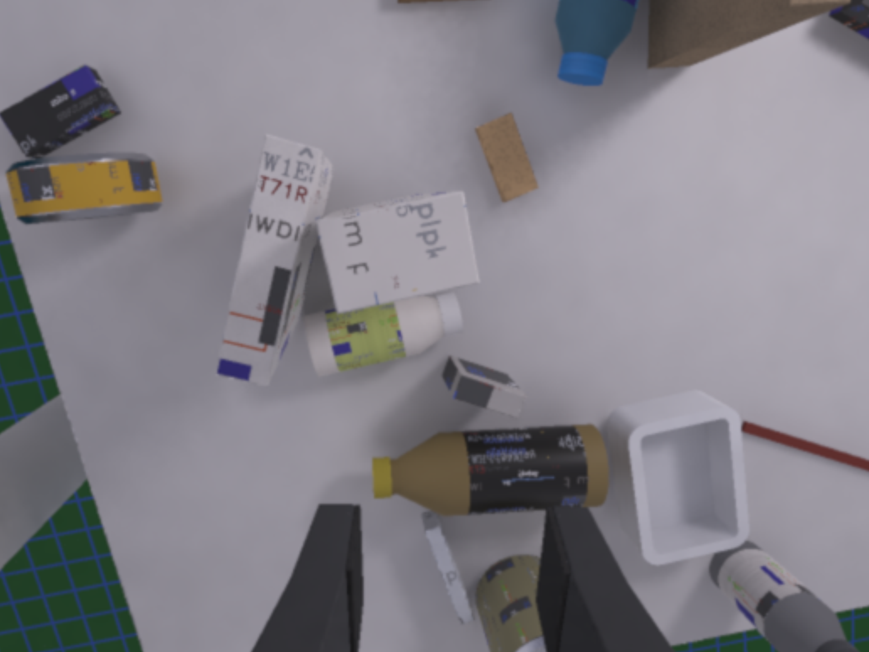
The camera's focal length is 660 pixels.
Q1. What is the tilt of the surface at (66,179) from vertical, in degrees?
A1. 83 degrees

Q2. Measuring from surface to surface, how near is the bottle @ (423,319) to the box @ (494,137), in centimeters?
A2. 7.3 cm

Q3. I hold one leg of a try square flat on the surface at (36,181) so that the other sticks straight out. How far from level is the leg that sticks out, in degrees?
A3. 73 degrees

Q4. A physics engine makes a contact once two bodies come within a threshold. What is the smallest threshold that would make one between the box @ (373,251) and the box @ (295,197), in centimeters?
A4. 0.7 cm

